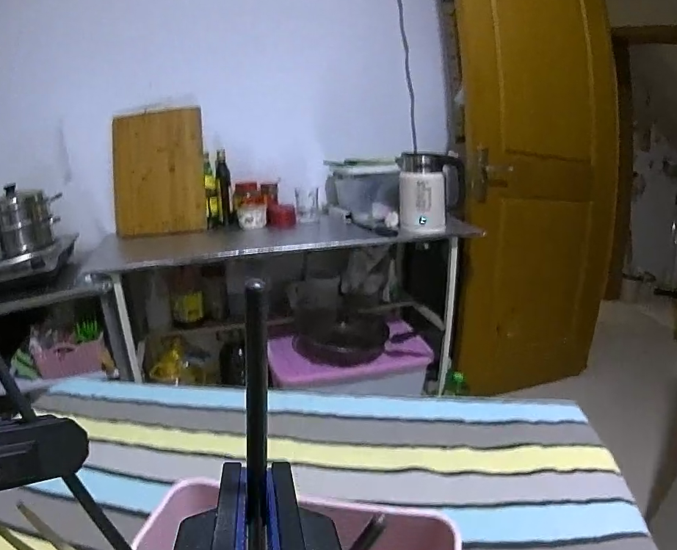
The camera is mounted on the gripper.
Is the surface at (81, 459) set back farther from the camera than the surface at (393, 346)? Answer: no
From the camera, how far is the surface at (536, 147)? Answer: 1.51 metres
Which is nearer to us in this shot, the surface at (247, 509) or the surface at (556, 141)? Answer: the surface at (247, 509)
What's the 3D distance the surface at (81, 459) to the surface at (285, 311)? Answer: 1.49 metres
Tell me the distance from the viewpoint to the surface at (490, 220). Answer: 1.52 metres
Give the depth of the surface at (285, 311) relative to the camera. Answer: 1.60 metres
